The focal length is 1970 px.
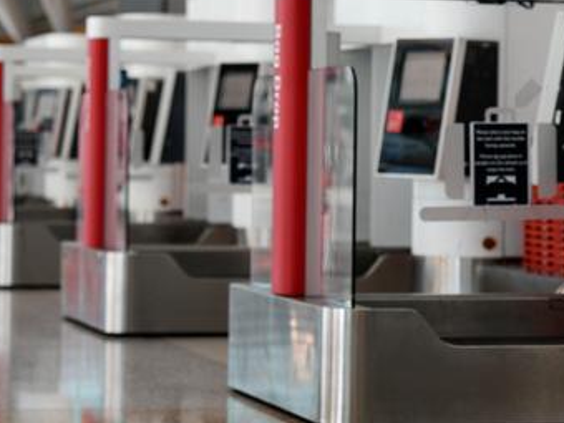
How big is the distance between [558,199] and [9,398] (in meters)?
3.37

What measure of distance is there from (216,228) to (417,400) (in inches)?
291

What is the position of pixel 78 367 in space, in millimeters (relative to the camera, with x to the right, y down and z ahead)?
(-1113, 854, 10833)

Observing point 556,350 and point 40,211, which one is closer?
point 556,350

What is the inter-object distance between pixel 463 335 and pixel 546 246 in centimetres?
184

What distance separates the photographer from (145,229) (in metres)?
16.3

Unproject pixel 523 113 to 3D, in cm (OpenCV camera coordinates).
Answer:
(132, -54, 1074)

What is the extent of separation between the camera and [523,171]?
31.8 ft

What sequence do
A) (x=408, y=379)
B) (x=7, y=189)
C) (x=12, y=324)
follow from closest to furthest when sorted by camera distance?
(x=408, y=379) → (x=12, y=324) → (x=7, y=189)

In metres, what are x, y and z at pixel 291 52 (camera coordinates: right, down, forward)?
(0.04, -0.74, 9.10)

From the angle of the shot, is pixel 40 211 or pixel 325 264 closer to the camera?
pixel 325 264

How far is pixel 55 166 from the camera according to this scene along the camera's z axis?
72.5 feet

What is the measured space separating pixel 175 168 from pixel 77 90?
370 cm

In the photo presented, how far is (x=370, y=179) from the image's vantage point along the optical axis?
1352 centimetres

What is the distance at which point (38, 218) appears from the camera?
1893 cm

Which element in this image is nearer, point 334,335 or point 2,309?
point 334,335

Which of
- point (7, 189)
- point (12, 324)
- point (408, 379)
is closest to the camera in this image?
point (408, 379)

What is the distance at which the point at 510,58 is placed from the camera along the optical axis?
1123 centimetres

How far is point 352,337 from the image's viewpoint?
852cm

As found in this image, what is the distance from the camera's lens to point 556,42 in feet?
32.9

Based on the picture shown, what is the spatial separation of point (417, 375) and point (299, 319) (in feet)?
2.09

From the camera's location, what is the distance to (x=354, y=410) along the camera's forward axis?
8.47m

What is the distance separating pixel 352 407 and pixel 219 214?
8.31 meters
